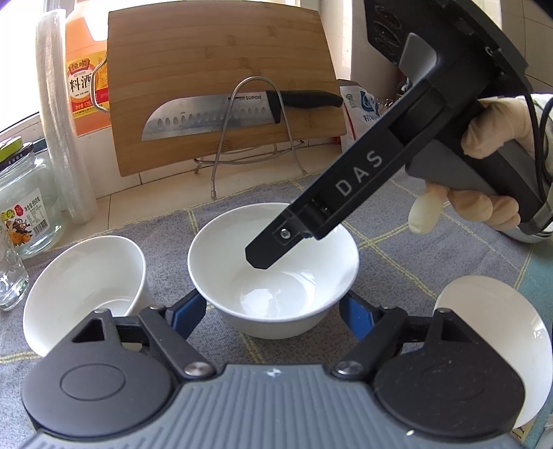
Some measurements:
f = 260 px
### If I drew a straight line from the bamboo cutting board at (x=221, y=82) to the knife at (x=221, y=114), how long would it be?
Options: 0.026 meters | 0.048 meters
0.048 meters

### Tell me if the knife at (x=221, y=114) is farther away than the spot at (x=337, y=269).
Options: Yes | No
Yes

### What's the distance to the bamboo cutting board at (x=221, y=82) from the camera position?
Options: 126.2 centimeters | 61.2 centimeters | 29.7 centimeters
29.7 centimeters

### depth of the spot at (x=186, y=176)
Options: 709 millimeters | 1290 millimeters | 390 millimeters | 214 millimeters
390 millimeters

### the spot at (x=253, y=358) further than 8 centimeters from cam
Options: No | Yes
Yes

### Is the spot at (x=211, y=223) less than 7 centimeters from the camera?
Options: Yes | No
No

